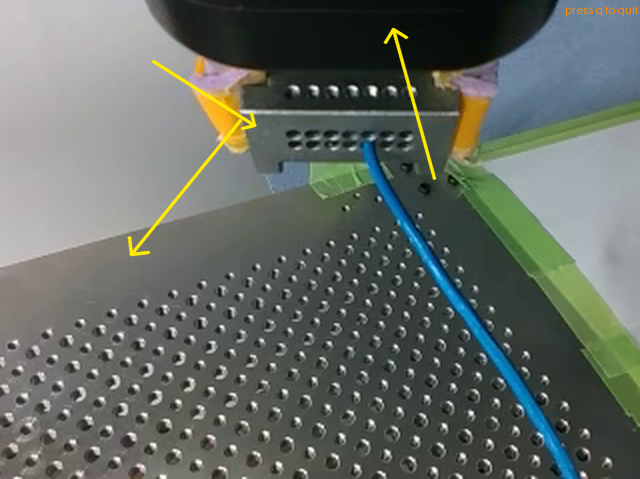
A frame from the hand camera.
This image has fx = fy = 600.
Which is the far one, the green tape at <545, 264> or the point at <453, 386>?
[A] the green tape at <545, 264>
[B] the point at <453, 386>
A
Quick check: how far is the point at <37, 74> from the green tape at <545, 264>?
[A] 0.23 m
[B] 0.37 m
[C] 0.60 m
C
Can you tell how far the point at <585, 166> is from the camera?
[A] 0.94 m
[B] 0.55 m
B
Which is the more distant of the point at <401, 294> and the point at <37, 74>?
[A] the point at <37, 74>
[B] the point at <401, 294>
A
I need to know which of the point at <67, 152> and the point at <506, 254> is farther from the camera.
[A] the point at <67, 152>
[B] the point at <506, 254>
A
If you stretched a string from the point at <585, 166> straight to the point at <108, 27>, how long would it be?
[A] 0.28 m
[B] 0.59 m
B
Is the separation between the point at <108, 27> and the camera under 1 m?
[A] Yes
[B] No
A
